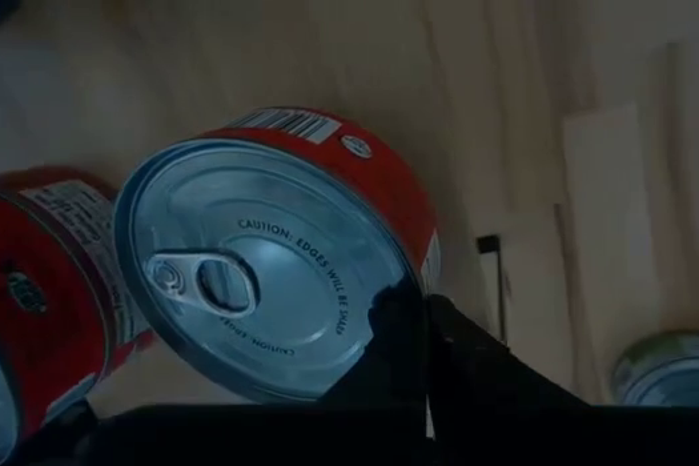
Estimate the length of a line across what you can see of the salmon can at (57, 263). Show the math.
True span ≈ 8.3 cm
Endpoints: (57, 168), (57, 414)
Span in the image = 414 - 168 = 246 px
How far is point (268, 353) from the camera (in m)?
0.118
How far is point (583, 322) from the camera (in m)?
0.292
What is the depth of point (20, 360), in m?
0.112
